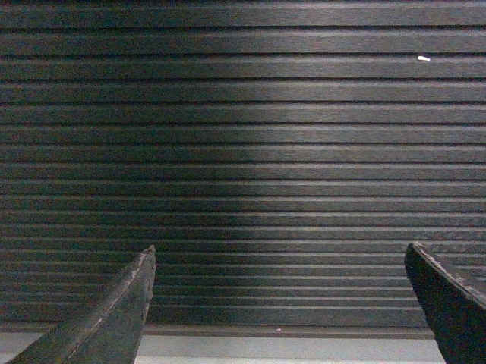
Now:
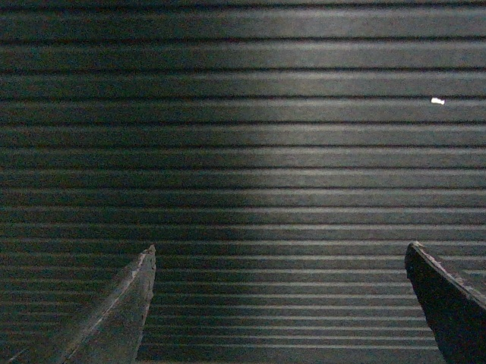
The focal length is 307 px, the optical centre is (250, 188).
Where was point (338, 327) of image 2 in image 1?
[338, 318]
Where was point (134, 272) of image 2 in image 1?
on the gripper
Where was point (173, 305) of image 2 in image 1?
[176, 294]
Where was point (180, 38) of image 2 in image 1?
out of view
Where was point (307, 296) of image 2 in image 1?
[308, 285]
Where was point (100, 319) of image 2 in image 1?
on the gripper
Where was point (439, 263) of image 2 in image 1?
on the gripper
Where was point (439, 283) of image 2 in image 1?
on the gripper
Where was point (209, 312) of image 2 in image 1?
[211, 302]
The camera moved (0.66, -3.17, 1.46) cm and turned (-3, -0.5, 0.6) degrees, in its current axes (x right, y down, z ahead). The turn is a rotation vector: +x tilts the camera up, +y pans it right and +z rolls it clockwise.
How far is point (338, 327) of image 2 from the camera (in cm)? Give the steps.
In image 1: (338, 318)
Lens distortion: small
Corrected for the turn = (338, 318) rotated by (3, 0.5, -0.6) degrees = (340, 299)
Shift in y = 299 - 327 = -28 px
Pixels from centre = 299 - 188 = 111 px
Depth = (focal length * move down - pixels from centre * move ahead) / shift = (307 * (-3.17) - 111 * 1.46) / (-28) = (-973.19 - 162.06) / (-28) = -1135.25 / (-28) = 40.5 cm
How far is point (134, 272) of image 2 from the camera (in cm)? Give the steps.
In image 1: it moves with the camera, so can't triangulate
Depth by eye ≈ 8.6 cm
